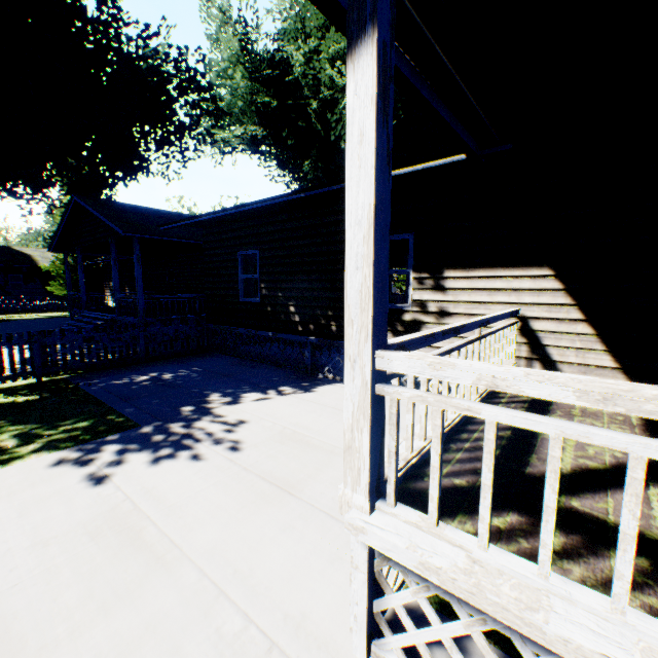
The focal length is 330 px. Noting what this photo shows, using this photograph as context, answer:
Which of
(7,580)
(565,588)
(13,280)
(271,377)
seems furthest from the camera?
(13,280)

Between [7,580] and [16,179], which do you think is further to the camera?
[16,179]

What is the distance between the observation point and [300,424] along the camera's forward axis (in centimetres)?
589

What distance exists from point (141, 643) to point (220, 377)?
6.83 metres

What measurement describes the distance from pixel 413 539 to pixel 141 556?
2.64m

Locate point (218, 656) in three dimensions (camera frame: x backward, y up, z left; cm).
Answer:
(-219, -218, 74)

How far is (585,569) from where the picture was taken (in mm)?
1712

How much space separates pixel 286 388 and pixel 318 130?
1227 inches

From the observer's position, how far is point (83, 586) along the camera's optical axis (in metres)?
2.70

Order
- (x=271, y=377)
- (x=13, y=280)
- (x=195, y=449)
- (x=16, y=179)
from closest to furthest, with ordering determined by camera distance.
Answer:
1. (x=195, y=449)
2. (x=271, y=377)
3. (x=16, y=179)
4. (x=13, y=280)

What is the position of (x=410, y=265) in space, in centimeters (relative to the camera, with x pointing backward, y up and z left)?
(-695, 134, -173)

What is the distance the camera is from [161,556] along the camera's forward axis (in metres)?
3.00

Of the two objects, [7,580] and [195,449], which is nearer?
[7,580]

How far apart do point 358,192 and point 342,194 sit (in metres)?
5.99

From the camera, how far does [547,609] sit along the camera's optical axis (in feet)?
4.64

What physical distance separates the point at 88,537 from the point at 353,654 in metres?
2.72

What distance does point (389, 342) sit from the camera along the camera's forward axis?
87.0 inches

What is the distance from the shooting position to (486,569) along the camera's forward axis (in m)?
1.61

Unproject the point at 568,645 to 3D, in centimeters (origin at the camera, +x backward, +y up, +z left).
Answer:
(-131, -126, -95)

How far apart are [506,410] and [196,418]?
576 cm

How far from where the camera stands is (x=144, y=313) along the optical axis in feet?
44.7

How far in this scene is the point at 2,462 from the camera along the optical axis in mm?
4598

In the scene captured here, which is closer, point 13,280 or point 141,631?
point 141,631
